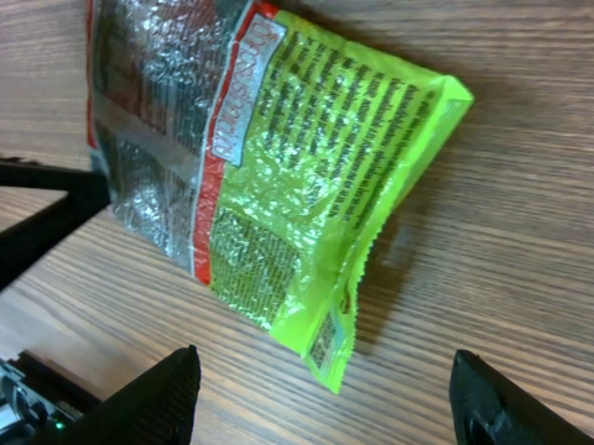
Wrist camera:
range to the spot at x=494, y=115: 0.114 m
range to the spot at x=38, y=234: 0.187 m
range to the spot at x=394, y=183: 0.124 m
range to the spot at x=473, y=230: 0.131 m
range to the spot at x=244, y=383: 0.255 m
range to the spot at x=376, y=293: 0.166 m
